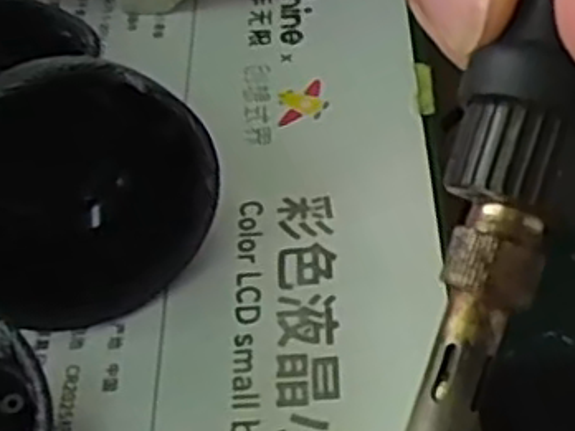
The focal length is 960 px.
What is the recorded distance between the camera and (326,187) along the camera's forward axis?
0.25m

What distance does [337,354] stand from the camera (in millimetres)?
220

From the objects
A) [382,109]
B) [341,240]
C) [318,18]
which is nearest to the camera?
[341,240]

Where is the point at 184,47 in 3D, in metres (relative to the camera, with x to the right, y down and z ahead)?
(-0.031, -0.052, 0.296)

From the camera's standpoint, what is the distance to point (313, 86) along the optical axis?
0.28 metres

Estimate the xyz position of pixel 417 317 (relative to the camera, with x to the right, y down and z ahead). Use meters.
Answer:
(0.031, 0.024, 0.225)

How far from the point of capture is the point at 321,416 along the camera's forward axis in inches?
8.27

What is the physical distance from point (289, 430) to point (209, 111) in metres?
0.10

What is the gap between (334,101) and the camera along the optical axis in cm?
27.4

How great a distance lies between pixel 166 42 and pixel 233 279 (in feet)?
0.31

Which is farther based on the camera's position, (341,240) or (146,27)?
(146,27)

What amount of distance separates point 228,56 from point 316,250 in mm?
80

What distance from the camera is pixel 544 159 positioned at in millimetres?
122

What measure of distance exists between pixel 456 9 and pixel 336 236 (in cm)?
12.0

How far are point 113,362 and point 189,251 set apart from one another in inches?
1.23

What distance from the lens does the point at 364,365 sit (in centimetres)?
21.8

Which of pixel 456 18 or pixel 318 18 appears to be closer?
pixel 456 18

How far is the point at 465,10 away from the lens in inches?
4.99

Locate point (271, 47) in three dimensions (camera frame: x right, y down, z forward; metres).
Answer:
(-0.005, -0.051, 0.292)

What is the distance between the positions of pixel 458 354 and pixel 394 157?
0.14 meters

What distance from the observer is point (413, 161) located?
258mm

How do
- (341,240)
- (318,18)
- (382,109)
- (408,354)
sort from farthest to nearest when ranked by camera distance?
1. (318,18)
2. (382,109)
3. (341,240)
4. (408,354)

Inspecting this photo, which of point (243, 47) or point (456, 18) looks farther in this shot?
point (243, 47)
